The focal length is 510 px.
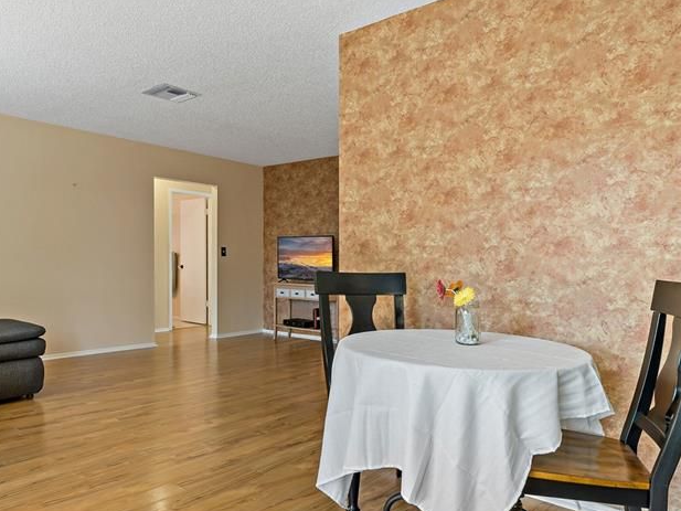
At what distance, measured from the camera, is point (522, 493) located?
1514 millimetres

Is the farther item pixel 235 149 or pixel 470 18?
pixel 235 149

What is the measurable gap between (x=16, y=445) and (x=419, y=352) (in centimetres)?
257

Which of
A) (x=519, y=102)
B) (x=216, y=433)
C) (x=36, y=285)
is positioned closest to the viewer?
(x=519, y=102)

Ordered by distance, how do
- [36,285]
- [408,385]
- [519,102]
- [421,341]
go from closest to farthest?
1. [408,385]
2. [421,341]
3. [519,102]
4. [36,285]

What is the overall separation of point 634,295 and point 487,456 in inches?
44.4

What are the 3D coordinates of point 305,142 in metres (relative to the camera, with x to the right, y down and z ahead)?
(-0.45, -1.40, 6.42)

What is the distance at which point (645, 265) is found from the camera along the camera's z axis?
2.17 metres

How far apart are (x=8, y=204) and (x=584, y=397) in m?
5.53

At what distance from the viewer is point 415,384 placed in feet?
5.36

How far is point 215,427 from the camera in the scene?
3283 millimetres

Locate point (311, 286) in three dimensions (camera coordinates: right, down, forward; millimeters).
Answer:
(-403, 434, 7070)

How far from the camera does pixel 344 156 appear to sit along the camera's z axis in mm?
3275

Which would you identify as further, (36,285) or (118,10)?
(36,285)

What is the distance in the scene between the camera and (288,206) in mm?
7713

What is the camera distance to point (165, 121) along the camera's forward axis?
17.6ft

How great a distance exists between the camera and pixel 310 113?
5.13 m

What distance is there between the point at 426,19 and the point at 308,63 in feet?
3.87

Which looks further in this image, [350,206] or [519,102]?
[350,206]

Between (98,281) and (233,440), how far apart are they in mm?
3680

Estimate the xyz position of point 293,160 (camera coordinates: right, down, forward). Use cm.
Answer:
(-70, -139, 754)

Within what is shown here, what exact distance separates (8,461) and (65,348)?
10.4 feet

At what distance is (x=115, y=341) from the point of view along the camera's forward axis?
19.8 ft
